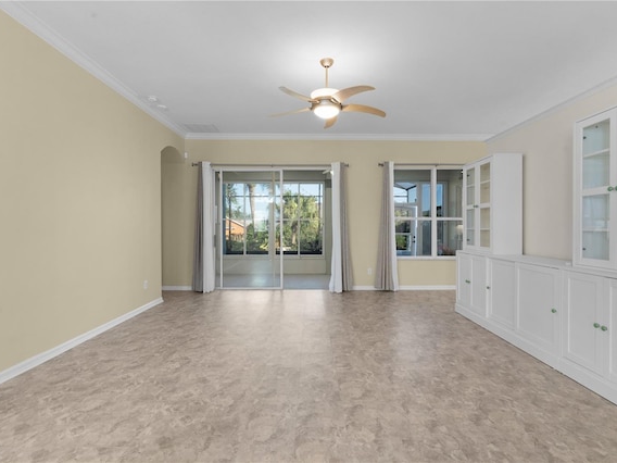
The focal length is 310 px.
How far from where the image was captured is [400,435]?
1.84 m

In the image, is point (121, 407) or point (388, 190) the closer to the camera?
point (121, 407)

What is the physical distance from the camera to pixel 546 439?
1788 mm

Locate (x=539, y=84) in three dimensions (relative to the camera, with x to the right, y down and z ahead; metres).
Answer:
(2.83, -1.80, 3.75)

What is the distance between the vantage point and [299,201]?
6474 millimetres

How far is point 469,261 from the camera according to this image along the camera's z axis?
414 centimetres

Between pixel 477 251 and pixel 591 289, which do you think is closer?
pixel 591 289

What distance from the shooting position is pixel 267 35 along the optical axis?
286 centimetres

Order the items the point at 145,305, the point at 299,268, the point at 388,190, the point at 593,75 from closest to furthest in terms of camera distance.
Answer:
the point at 593,75 < the point at 145,305 < the point at 388,190 < the point at 299,268

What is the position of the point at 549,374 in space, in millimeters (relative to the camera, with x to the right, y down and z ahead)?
(2046, 1213, 2595)

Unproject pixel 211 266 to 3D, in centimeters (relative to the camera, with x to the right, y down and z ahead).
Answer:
(-181, 66, 587)

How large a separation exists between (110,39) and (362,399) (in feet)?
12.7

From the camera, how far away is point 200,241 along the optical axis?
19.2 feet

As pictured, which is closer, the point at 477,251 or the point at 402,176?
the point at 477,251

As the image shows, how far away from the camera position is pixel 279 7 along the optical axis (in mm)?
2484

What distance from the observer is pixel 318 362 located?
9.39 feet

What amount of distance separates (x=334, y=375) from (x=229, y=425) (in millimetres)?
961

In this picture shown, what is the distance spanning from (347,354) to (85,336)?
2.79 metres

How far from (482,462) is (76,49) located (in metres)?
4.67

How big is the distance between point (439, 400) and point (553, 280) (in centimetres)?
160

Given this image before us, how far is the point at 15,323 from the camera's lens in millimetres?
2603

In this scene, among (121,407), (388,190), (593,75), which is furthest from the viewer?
(388,190)

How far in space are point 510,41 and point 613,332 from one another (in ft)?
8.63
